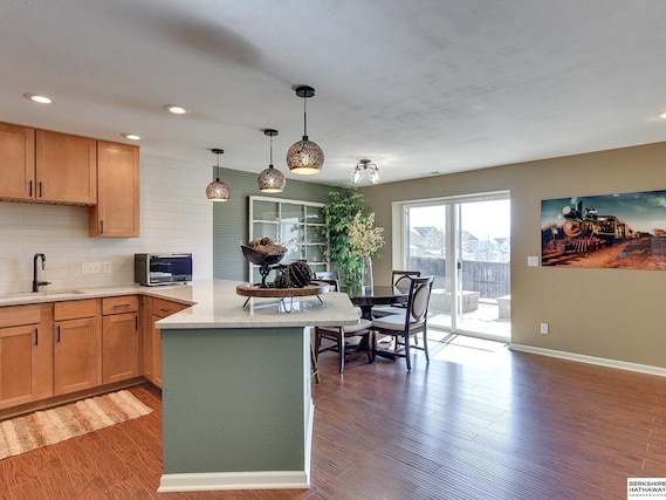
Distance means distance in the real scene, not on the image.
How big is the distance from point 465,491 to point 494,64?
2.37 metres

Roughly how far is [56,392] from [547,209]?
5285 millimetres

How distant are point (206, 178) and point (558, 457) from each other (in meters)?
4.38

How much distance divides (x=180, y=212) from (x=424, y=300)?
9.83ft

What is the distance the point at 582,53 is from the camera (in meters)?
2.00

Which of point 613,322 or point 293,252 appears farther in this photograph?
point 293,252

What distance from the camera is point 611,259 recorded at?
13.1ft

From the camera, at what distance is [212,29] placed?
5.90 ft

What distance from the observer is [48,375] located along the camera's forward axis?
10.2 feet

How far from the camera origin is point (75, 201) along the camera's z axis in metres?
3.47

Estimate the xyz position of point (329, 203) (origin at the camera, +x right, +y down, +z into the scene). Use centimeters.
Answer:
(-6, -77, 617)

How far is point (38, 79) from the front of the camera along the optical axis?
2.33 metres

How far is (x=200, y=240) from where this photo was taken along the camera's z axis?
463cm

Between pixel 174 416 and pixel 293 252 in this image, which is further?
pixel 293 252

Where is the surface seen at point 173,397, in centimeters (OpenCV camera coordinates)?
(-87, 81, 206)

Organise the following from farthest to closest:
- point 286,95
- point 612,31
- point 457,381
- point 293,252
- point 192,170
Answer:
point 293,252 > point 192,170 > point 457,381 > point 286,95 > point 612,31

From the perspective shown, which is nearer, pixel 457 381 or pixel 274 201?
pixel 457 381

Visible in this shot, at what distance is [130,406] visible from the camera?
3.12 meters

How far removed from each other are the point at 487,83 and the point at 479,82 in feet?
0.20

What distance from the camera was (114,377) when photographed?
11.2ft

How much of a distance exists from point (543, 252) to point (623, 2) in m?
3.36

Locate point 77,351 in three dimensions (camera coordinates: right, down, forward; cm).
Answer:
(-219, 87, 324)

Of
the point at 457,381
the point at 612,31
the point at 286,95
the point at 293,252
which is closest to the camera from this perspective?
the point at 612,31
